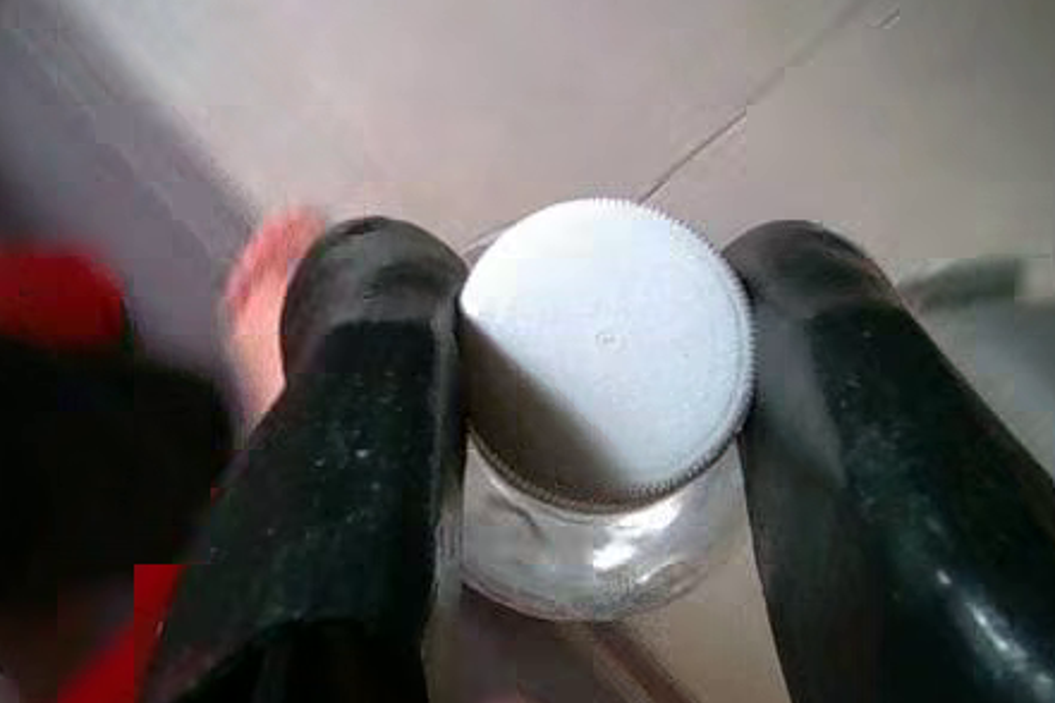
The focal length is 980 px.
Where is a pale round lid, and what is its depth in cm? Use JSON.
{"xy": [604, 314], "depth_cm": 8.4}
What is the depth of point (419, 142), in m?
0.712
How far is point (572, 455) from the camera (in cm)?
8.2
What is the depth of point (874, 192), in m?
0.650
